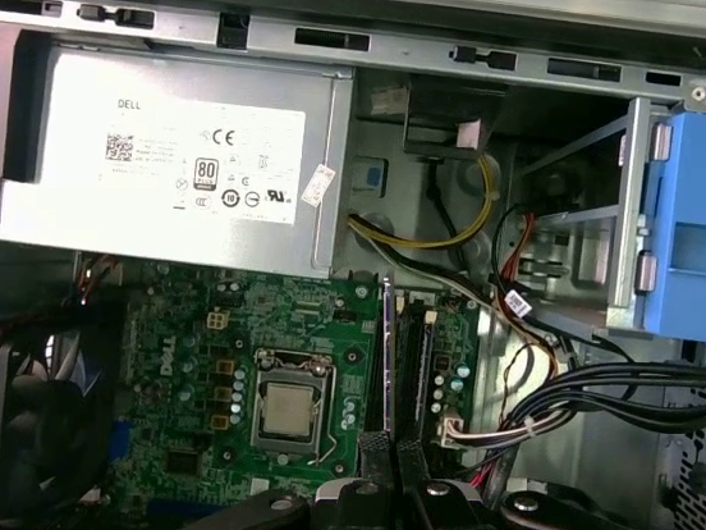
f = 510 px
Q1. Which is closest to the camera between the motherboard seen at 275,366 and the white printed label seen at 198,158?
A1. The white printed label

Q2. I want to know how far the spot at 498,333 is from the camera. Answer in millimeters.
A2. Roughly 336mm

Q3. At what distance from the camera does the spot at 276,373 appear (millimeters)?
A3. Roughly 332mm

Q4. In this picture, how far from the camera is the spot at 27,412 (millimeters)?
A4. Roughly 221mm

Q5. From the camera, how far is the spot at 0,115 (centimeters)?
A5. Roughly 18cm

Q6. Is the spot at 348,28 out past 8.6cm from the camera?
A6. Yes

